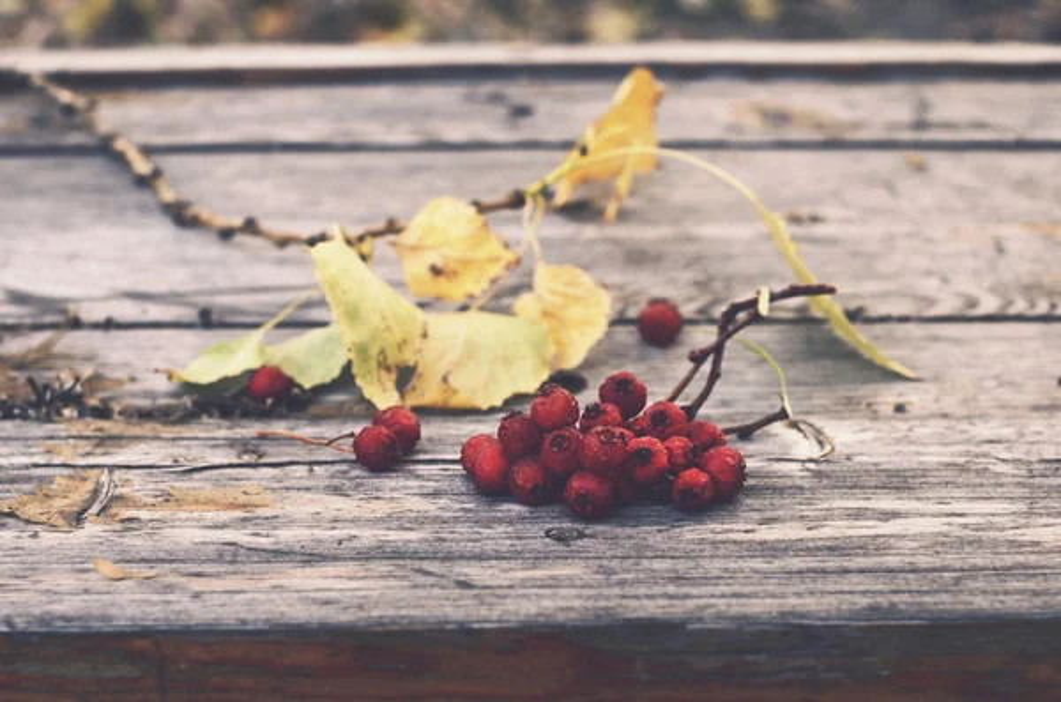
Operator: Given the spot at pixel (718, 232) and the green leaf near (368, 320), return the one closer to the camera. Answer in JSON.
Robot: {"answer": "green leaf near (368, 320)"}
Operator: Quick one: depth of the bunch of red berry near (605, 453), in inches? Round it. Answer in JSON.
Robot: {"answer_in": 13}
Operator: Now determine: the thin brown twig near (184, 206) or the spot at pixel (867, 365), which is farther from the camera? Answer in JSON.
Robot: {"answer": "thin brown twig near (184, 206)"}
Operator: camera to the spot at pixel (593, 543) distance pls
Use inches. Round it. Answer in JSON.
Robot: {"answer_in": 13}
